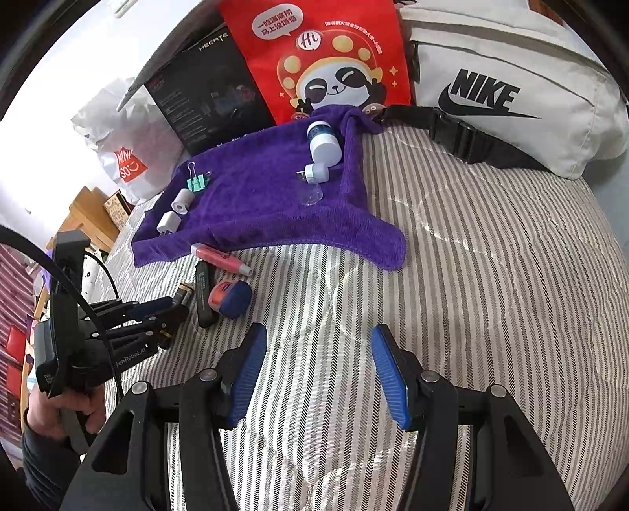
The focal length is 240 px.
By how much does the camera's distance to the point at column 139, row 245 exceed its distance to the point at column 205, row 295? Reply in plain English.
How much farther the point at column 139, row 245 is than the point at column 205, row 295 from the camera: 6.3 centimetres.
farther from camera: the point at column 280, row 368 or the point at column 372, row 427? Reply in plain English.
Of the point at column 280, row 368 and the point at column 372, row 427, the one farther from the camera is the point at column 280, row 368.
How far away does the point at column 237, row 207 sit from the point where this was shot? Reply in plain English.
The point at column 237, row 207 appears at a camera distance of 29.1 centimetres.
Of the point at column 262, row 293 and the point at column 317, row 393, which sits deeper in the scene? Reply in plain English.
Of the point at column 262, row 293 and the point at column 317, row 393, the one with the larger depth is the point at column 262, row 293.
